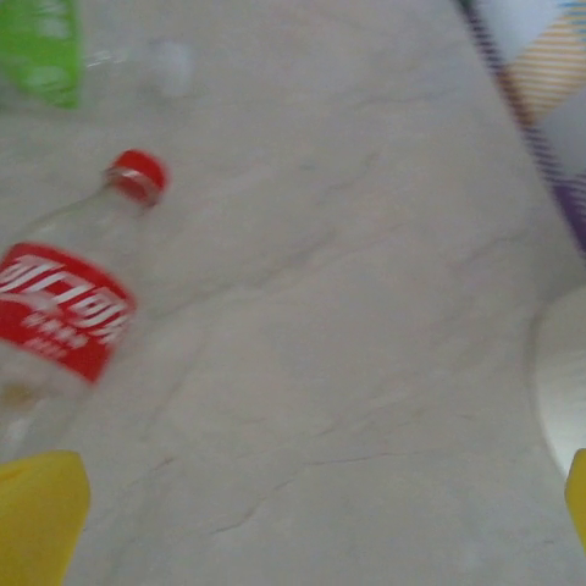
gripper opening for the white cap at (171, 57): 28 millimeters
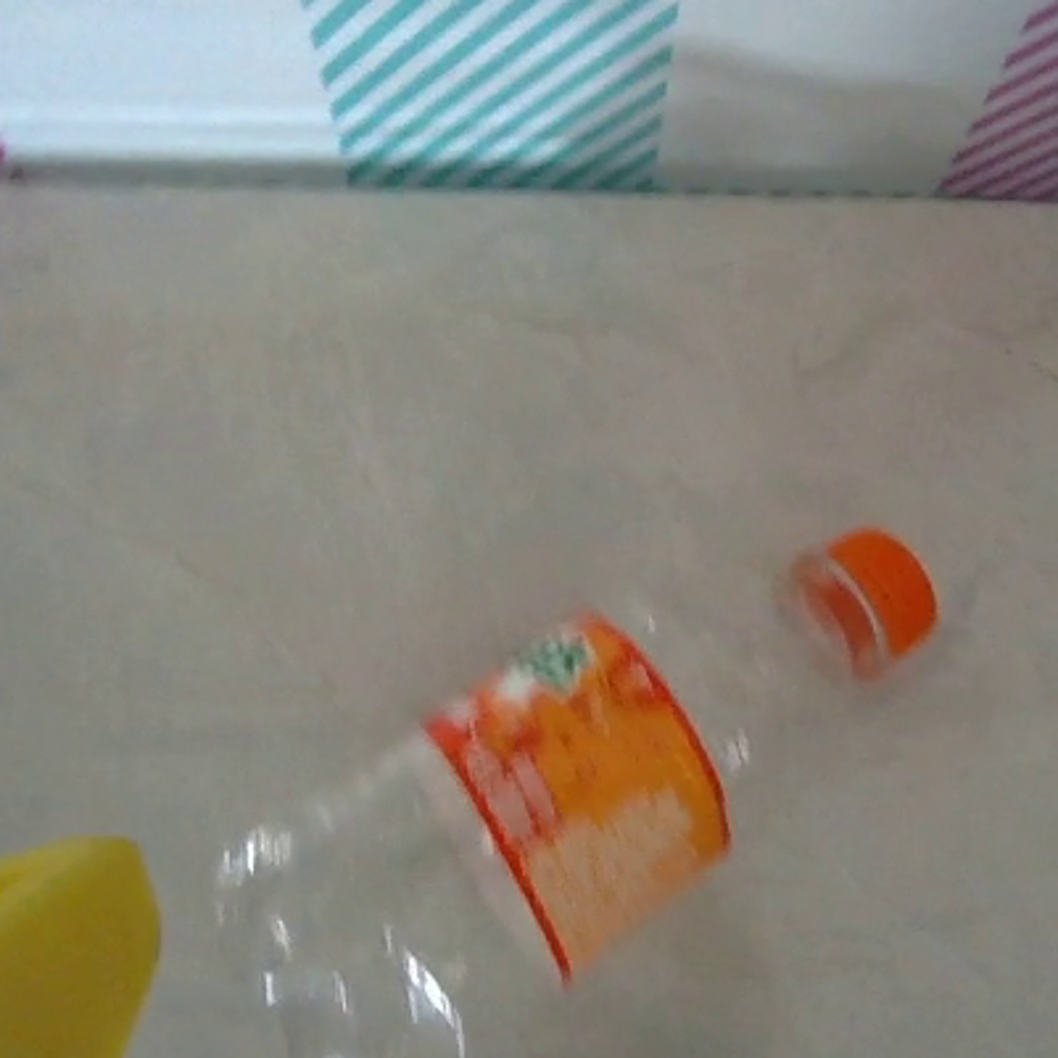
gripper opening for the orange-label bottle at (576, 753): 40 millimeters
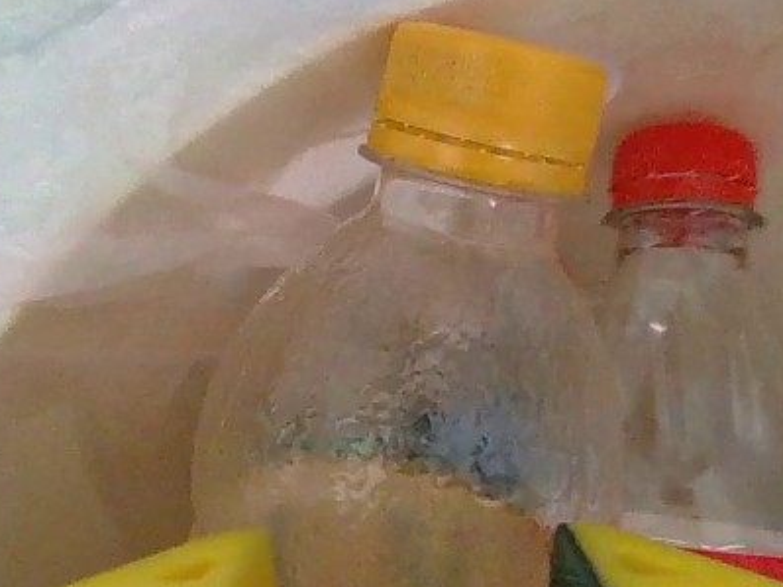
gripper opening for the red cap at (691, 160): 16 millimeters
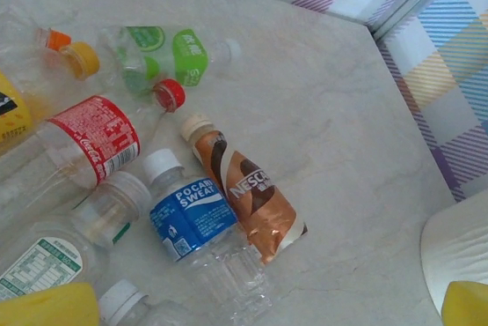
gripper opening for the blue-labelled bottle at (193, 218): 58 millimeters
